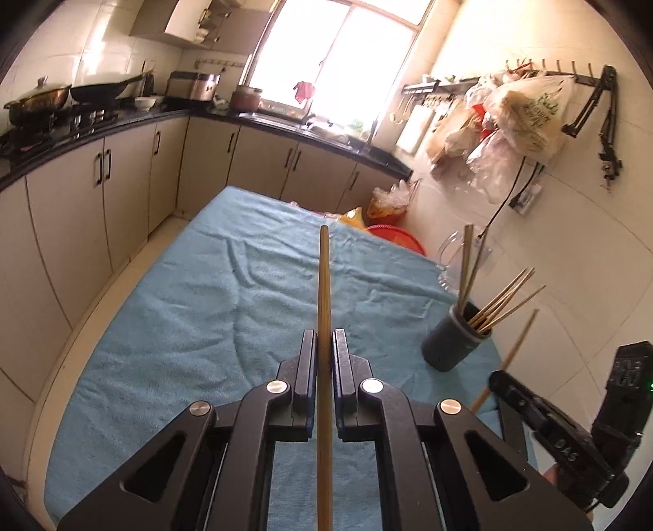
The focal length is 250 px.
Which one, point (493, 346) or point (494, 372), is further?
point (493, 346)

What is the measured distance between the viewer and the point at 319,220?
608 millimetres

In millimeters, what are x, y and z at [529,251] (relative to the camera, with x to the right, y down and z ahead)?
(595, -60, 549)

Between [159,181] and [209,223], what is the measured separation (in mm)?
1116

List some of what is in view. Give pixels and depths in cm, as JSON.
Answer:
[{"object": "blue towel", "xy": [204, 306], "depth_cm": 29.3}]

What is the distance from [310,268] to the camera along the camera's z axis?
0.446 m

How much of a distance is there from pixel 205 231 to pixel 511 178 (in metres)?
0.893

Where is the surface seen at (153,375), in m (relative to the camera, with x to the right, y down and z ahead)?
(-0.174, 0.104, 0.196)

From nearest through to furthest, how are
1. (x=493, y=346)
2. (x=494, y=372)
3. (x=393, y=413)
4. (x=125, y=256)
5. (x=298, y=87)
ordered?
(x=393, y=413) → (x=494, y=372) → (x=493, y=346) → (x=125, y=256) → (x=298, y=87)

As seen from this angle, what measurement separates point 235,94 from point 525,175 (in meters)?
1.793

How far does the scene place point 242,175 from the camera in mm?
1423

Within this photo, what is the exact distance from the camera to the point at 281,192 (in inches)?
59.27

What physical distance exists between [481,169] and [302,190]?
3.532 ft

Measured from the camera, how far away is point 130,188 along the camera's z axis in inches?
34.91

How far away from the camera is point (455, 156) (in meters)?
0.927

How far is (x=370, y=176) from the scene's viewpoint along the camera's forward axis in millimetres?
1445

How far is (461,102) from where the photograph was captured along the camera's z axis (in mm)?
920

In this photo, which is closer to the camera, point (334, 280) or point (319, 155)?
point (334, 280)
